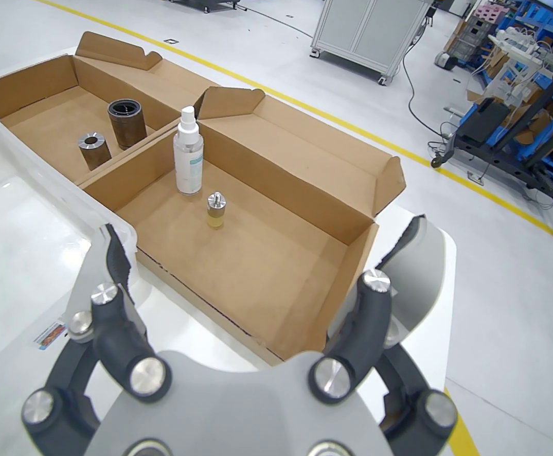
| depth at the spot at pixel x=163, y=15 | 8.1 feet |
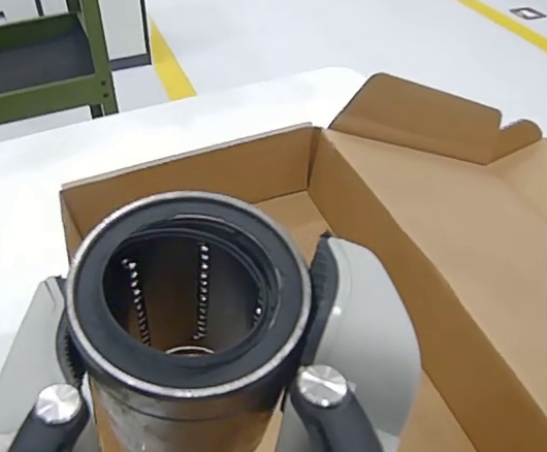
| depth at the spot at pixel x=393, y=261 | 1.1 feet |
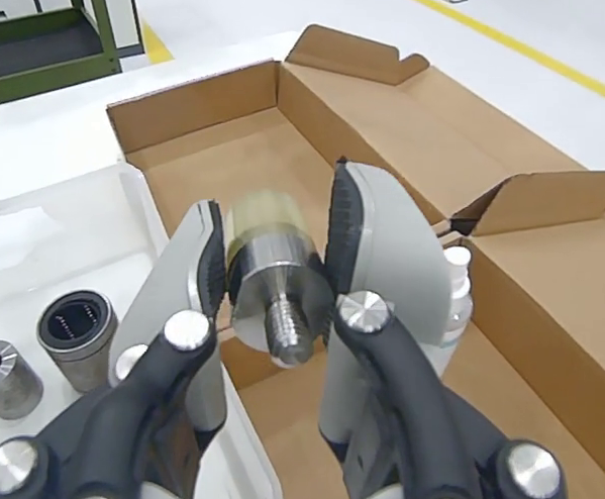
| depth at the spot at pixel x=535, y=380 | 1.2 feet |
